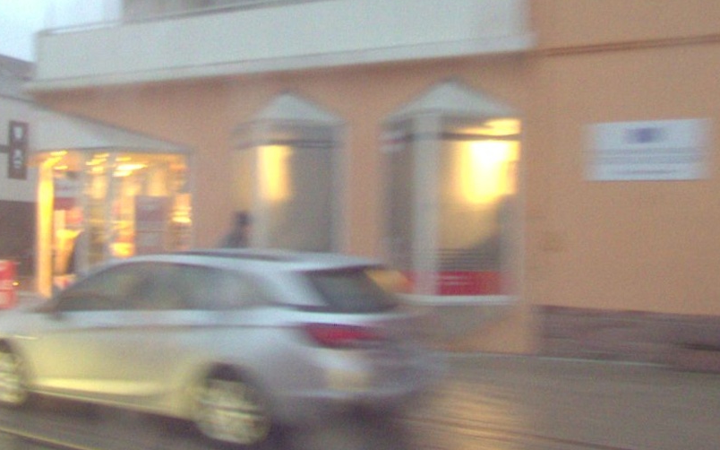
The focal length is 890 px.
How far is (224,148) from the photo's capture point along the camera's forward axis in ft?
44.6

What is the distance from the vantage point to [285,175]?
12.5m

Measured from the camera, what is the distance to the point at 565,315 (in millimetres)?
11831

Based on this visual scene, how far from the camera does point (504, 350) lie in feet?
39.4

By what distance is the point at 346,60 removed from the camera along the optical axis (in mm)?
12636

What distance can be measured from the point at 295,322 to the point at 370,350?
58 centimetres

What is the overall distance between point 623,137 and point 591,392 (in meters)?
3.06

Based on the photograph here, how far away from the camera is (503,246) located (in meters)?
12.0

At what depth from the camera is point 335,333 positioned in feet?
20.5

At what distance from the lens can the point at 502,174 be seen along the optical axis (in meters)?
12.0

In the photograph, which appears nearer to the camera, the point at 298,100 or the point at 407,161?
the point at 407,161

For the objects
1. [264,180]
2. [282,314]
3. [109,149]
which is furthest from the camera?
[109,149]

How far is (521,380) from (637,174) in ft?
9.38

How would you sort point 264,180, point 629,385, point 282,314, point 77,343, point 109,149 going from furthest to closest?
1. point 109,149
2. point 264,180
3. point 629,385
4. point 77,343
5. point 282,314

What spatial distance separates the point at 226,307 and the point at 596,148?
6.62 metres

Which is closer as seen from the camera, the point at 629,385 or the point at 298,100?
the point at 629,385

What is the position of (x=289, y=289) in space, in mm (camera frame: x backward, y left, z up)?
(-6513, 523, -454)

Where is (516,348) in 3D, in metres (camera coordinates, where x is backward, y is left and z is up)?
(-12.03, -1.95, -1.55)

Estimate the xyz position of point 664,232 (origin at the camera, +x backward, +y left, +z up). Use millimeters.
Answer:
(-11481, -3560, -89)

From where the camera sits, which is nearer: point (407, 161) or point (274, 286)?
point (274, 286)

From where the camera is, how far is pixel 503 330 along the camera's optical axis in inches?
475

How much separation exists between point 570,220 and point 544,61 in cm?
199

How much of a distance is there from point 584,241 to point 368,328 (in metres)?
6.06
